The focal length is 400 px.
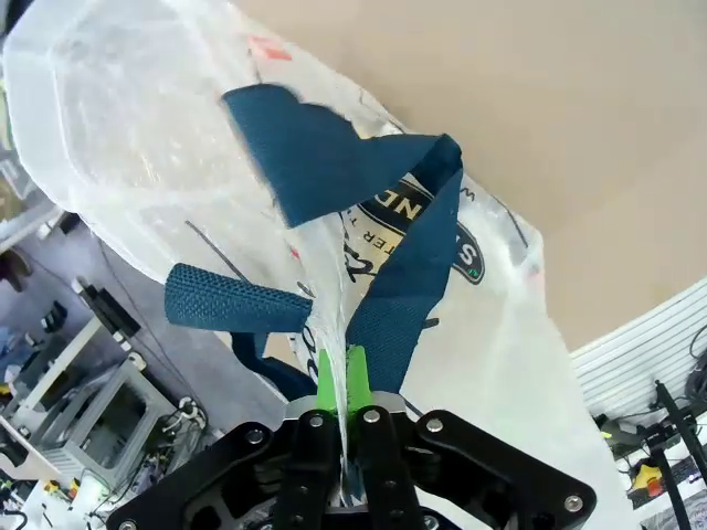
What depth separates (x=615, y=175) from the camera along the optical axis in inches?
14.77

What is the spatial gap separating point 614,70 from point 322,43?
1.009 feet

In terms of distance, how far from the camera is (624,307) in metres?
0.460

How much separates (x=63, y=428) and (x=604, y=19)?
8.644ft

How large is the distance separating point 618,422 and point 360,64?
3.108 feet

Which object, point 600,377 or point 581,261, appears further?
point 600,377

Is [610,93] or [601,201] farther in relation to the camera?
[601,201]

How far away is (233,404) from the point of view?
207.2 cm

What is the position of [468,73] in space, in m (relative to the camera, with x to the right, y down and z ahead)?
(0.115, -0.194, 0.351)

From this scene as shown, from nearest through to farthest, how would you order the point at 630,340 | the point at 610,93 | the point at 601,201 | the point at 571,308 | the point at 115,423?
the point at 610,93 < the point at 601,201 < the point at 571,308 < the point at 630,340 < the point at 115,423

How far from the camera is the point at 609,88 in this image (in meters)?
0.330

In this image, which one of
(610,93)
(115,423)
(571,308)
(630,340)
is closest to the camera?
(610,93)

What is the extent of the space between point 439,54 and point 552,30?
12.3cm

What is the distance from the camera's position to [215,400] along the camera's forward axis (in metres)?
2.080

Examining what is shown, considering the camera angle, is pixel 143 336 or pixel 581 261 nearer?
pixel 581 261

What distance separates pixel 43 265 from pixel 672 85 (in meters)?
2.580

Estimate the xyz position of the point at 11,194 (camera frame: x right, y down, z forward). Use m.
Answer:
(-1.689, -0.371, 1.440)

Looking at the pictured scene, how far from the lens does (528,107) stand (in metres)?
0.359

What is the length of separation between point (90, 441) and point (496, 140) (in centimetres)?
213.9

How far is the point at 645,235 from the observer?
1.328 ft

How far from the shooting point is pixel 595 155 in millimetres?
370

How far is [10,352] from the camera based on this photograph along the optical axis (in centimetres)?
204.1

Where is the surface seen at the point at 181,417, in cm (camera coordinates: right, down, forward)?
(-95.3, 82.8, 199.6)
